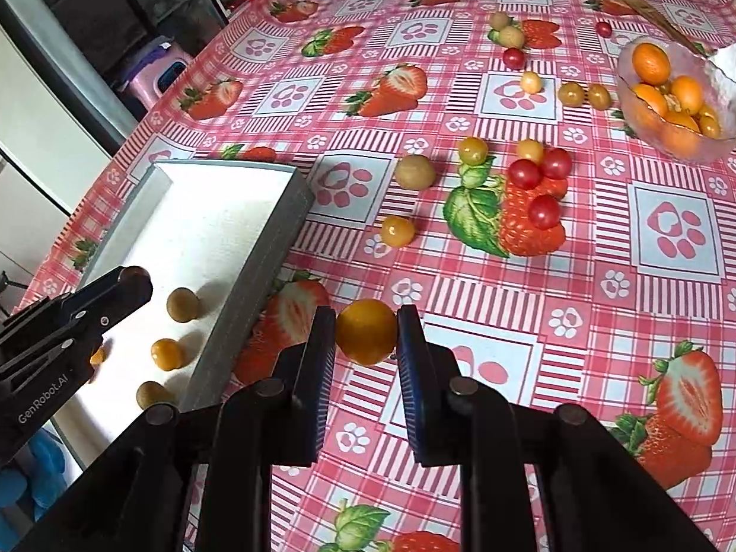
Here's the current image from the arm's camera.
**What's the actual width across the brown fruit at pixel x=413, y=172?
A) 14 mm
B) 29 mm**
B

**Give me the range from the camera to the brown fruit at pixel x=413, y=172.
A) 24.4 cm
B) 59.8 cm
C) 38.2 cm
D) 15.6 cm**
A

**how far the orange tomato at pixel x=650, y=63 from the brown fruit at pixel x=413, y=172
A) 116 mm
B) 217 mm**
B

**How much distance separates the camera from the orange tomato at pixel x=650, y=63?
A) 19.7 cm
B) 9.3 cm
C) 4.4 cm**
A

